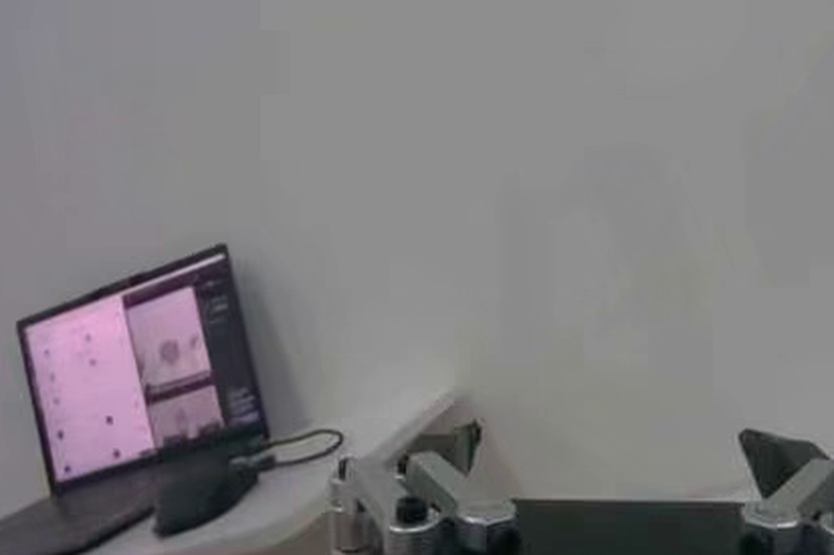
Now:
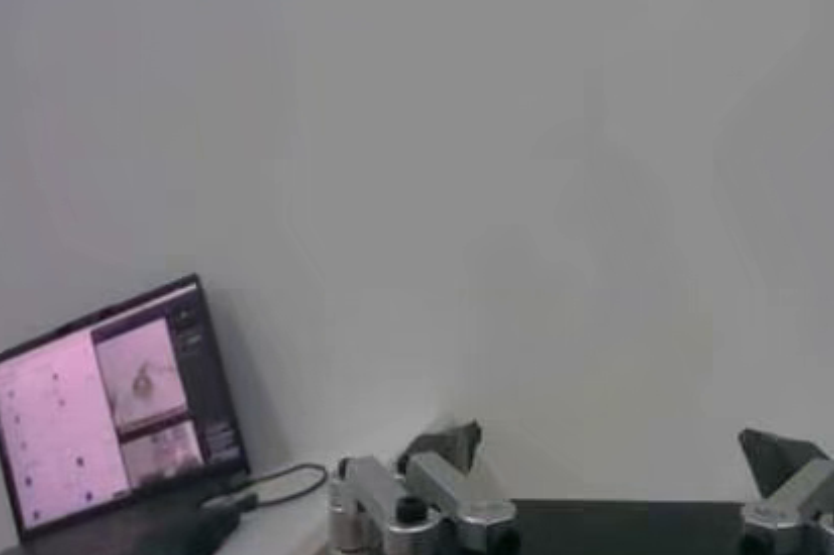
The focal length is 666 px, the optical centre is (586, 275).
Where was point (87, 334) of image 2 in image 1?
[119, 298]
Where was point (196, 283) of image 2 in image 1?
[224, 253]
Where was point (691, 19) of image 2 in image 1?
[711, 9]
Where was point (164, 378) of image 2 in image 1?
[190, 344]
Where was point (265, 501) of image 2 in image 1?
[282, 461]
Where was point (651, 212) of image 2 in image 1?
[665, 198]
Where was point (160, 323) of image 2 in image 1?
[188, 291]
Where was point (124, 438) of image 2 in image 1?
[151, 400]
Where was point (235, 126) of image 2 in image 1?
[264, 101]
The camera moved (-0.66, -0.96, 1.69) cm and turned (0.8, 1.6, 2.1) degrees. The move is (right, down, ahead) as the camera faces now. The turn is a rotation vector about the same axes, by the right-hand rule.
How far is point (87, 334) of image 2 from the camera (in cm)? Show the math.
In image 1: (119, 298)
Lens distortion: small
Without the rotation = (119, 298) rotated by (-0.8, -1.6, -2.1) degrees = (92, 326)
Parallax in y = 326 − 334 = -8 px, too small to triangulate
Depth ≈ 83.8 cm
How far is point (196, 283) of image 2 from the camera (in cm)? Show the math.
In image 1: (224, 253)
Lens distortion: small
Without the rotation = (224, 253) rotated by (-0.8, -1.6, -2.1) degrees = (199, 276)
Parallax in y = 276 − 283 = -7 px, too small to triangulate
Depth ≈ 80.1 cm
